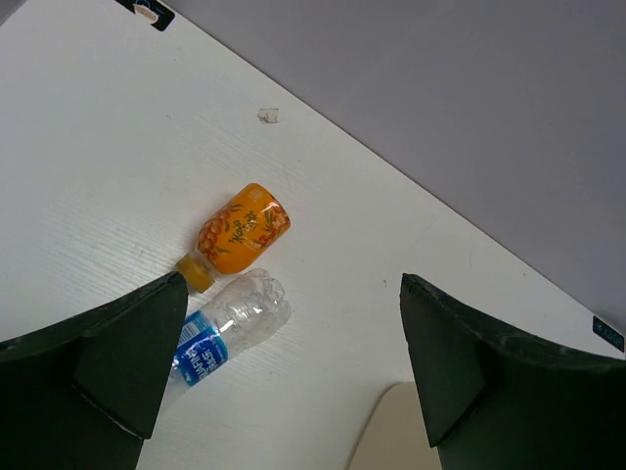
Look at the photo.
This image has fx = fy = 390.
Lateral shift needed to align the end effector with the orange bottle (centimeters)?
left 4.9

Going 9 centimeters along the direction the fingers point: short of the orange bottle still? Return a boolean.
True

